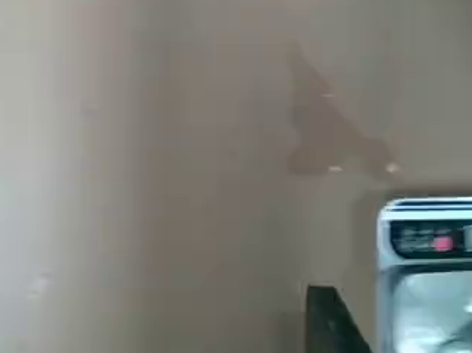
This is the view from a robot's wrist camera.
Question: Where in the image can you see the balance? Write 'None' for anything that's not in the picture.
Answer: (466,290)

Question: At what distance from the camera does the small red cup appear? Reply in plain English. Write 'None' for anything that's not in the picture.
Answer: None

